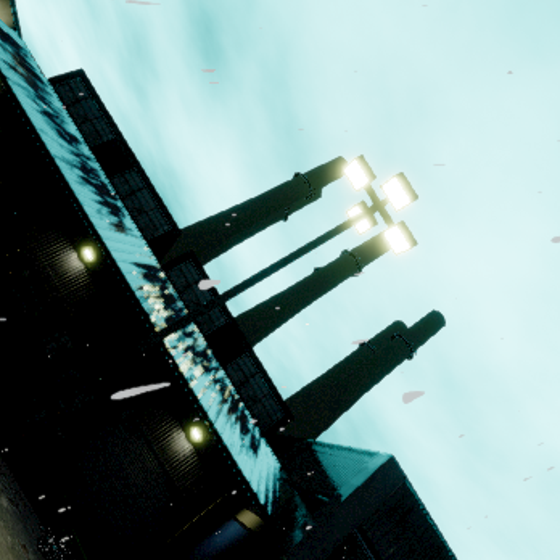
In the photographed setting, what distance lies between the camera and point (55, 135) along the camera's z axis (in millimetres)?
20805

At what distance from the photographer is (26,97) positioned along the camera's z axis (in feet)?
65.7

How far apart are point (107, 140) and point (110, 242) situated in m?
11.7

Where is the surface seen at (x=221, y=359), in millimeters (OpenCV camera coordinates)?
(-3099, 4120, 28389)

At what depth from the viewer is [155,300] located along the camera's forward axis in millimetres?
20881

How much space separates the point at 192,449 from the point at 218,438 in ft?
20.4

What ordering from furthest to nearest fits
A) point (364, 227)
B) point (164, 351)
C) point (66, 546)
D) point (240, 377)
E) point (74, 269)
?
point (240, 377), point (74, 269), point (164, 351), point (66, 546), point (364, 227)

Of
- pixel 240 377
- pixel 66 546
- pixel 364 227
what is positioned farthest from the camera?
pixel 240 377

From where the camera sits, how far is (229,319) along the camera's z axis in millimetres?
28965

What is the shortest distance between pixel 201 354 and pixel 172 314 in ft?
7.40

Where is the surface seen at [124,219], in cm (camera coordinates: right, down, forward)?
(-703, -287, 2393)

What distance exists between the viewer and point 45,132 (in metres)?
19.7

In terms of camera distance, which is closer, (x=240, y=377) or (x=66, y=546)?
(x=66, y=546)

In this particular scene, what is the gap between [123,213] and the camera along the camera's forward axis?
2437cm

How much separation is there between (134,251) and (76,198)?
404 centimetres

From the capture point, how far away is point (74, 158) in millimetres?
21675

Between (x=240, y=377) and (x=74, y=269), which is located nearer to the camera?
(x=74, y=269)

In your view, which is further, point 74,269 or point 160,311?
point 74,269

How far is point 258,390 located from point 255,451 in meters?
6.78

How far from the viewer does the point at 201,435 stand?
24.4m

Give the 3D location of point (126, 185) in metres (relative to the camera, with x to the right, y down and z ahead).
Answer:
(-8.42, -5.33, 28.78)

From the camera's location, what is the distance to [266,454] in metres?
23.8

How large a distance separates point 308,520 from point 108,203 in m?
15.0
